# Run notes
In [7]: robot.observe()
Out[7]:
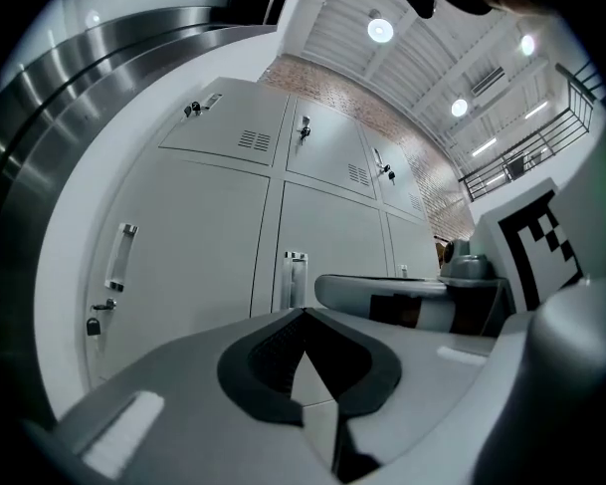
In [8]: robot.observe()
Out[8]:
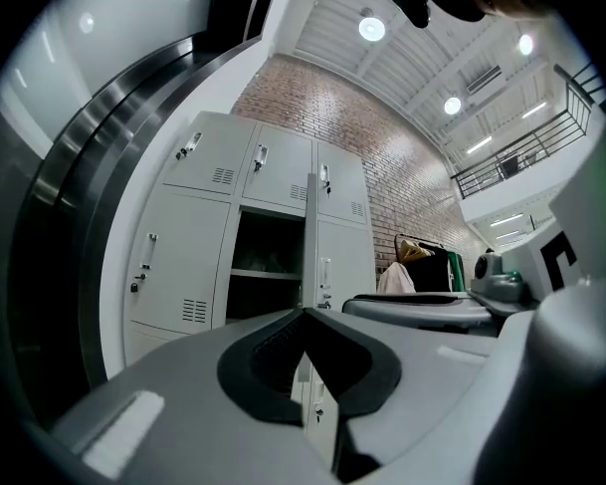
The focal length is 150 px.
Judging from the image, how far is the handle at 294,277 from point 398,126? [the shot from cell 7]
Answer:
3329 mm.
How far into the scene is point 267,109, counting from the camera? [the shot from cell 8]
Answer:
1167 mm.
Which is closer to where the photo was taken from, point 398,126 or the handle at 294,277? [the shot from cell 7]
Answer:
The handle at 294,277.
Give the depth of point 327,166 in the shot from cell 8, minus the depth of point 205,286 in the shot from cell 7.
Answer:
477 mm.
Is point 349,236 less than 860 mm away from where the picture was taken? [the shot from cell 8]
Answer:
Yes.
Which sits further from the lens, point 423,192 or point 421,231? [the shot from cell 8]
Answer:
Point 423,192.
